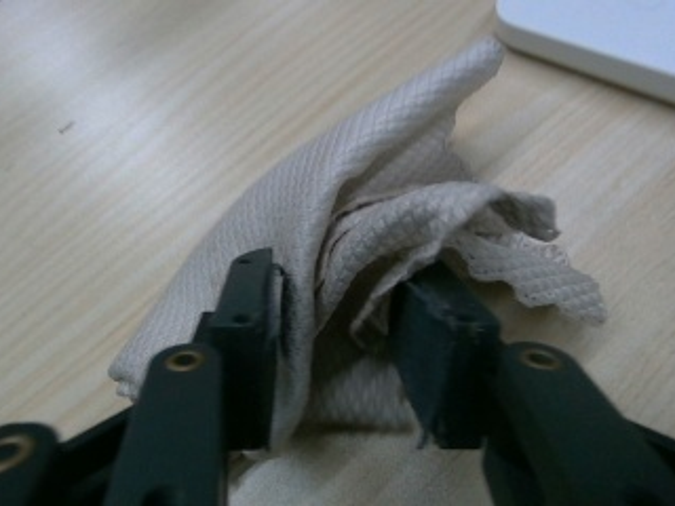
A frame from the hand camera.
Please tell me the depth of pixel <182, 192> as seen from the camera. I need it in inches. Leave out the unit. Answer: 6.8
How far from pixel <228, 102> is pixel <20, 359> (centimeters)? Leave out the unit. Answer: 12.8
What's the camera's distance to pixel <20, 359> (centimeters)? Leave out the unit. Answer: 14.5
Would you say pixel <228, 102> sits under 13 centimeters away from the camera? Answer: no
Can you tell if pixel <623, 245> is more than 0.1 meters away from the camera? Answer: yes
